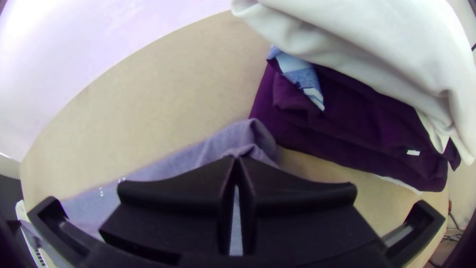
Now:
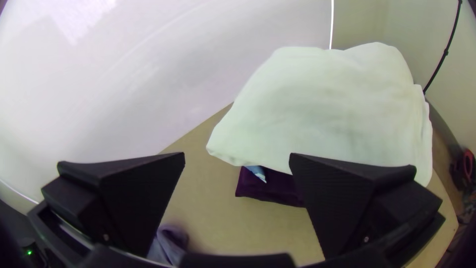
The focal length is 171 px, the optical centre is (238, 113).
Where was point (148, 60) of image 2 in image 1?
out of view
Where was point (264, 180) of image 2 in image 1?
[321, 104]
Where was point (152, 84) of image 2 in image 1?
out of view
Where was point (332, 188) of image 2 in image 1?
on the gripper
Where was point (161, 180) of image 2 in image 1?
on the gripper
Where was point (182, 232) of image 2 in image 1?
hidden
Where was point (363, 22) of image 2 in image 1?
out of view
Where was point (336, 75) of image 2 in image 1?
out of view
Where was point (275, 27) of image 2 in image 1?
out of view
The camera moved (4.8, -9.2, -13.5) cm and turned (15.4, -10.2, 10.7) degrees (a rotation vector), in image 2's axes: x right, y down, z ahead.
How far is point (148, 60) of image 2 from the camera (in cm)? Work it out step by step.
Match in image 1: out of view, so can't triangulate
Depth by eye: about 36.4 cm
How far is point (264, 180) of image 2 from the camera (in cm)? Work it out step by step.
Match in image 1: (321, 104)
Lens distortion: too large to triangulate
Depth by eye: about 24.7 cm
